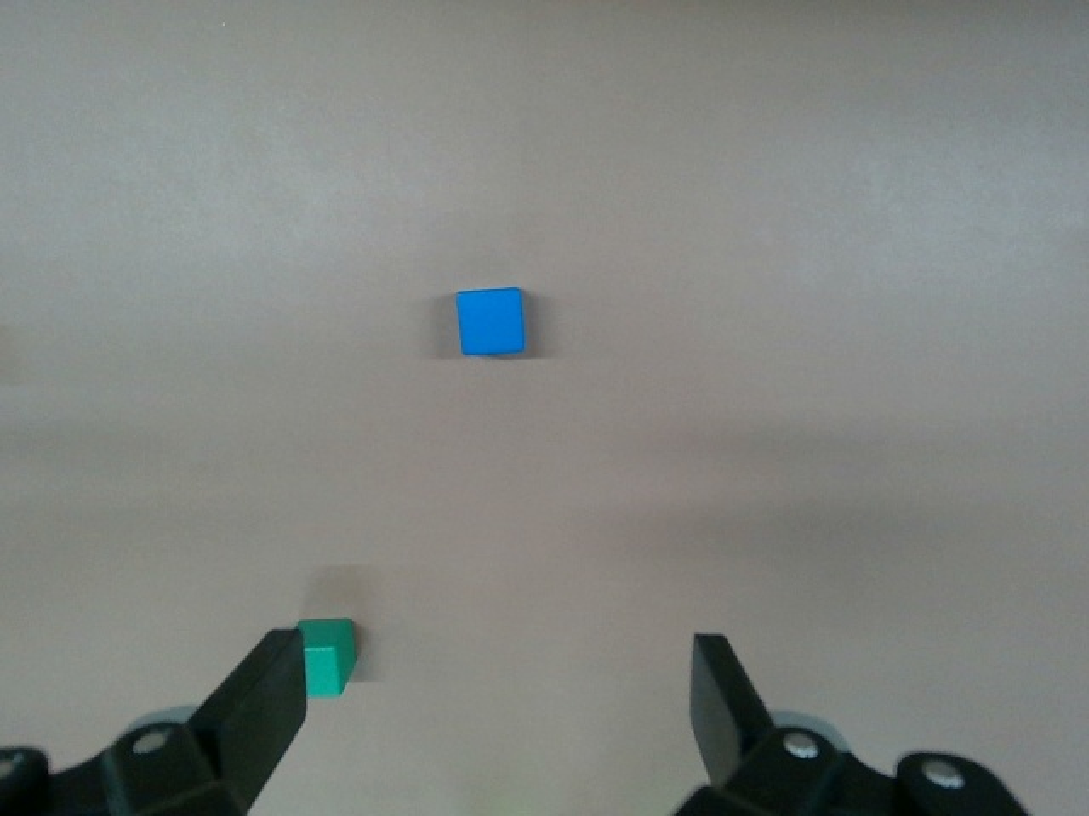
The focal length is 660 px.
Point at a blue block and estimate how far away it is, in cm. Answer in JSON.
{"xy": [489, 313], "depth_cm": 51.2}
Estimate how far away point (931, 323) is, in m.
0.57
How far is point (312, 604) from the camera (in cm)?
61.2
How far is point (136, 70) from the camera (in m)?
0.52
